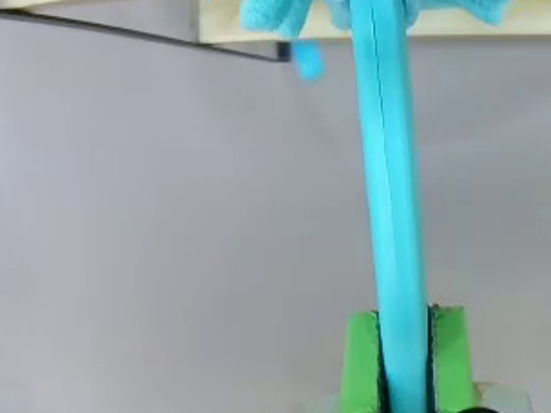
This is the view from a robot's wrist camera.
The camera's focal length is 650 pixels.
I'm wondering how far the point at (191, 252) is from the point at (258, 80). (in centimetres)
about 16.9 cm

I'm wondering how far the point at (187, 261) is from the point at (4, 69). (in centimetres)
about 28.4 cm

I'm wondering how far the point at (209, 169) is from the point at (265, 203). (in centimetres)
about 6.0 cm

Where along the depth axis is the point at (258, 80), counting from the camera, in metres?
about 0.555 m

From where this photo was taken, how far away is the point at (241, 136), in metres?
about 0.567 m

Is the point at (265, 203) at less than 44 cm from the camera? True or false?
false

